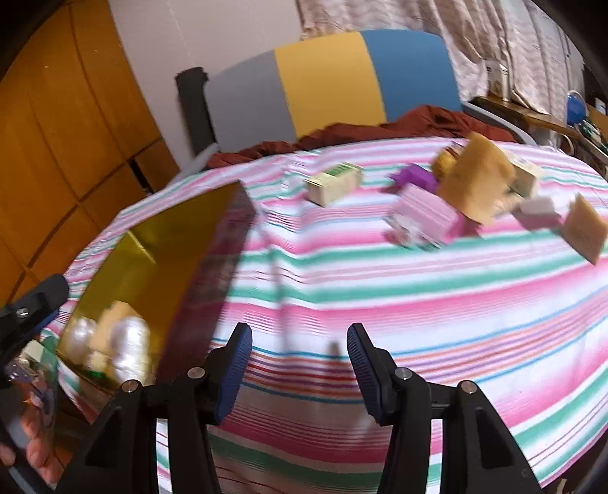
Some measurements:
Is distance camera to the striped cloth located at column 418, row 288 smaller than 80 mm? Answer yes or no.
no
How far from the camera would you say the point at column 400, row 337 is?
146 mm
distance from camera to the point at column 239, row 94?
799 mm
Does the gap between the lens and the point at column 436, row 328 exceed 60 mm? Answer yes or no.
yes
